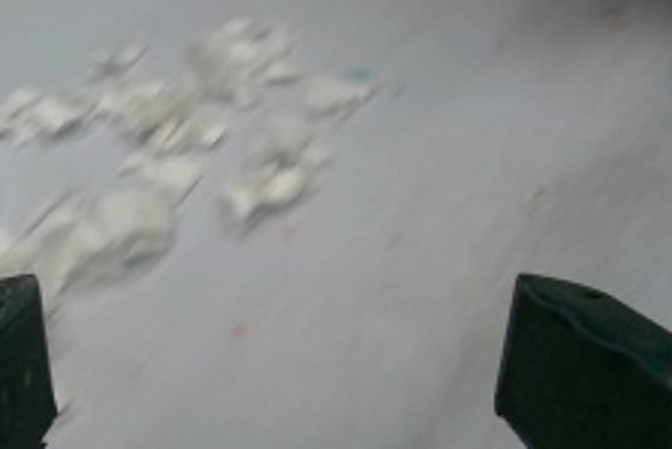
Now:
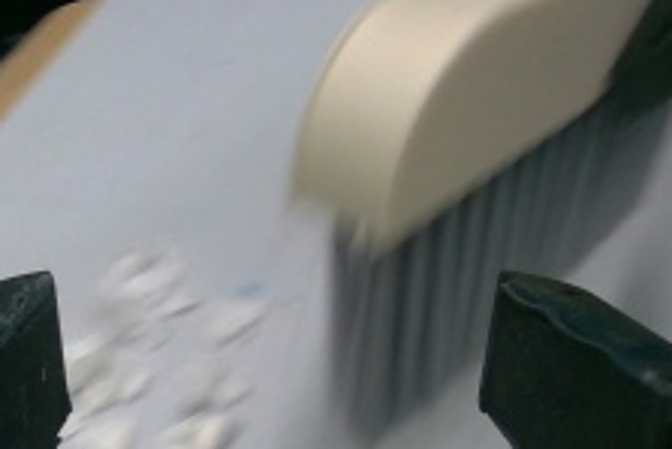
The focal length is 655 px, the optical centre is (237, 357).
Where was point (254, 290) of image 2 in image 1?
[364, 74]
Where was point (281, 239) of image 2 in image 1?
[405, 36]
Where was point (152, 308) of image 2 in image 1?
[249, 74]
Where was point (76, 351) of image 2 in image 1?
[160, 96]
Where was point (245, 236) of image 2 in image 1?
[366, 27]
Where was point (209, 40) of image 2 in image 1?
out of view
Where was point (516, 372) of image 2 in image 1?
on the gripper
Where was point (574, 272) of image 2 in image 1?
out of view
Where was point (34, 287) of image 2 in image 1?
on the gripper
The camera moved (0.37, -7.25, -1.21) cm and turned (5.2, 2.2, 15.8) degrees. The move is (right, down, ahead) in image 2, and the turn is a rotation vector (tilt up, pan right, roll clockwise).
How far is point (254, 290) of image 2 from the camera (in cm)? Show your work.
In image 1: (364, 74)
Lens distortion: small
Corrected for the turn = (364, 74) rotated by (-5.2, -2.2, -15.8) degrees = (264, 123)
Disparity in y = 123 - 290 = -167 px
Pixels from centre = 123 - 357 = -234 px
Depth = (focal length * move down - pixels from centre * move ahead) / disparity = (655 * (-7.25) - (-234) * (-1.21)) / (-167) = (-4748.75 - 283.14) / (-167) = -5031.89 / (-167) = 30.1 cm
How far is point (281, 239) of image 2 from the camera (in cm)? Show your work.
In image 1: (405, 36)
Lens distortion: small
Corrected for the turn = (405, 36) rotated by (-5.2, -2.2, -15.8) degrees = (291, 80)
Disparity in y = 80 - 239 = -159 px
Pixels from centre = 80 - 357 = -277 px
Depth = (focal length * move down - pixels from centre * move ahead) / disparity = (655 * (-7.25) - (-277) * (-1.21)) / (-159) = (-4748.75 - 335.17) / (-159) = -5083.92 / (-159) = 32.0 cm
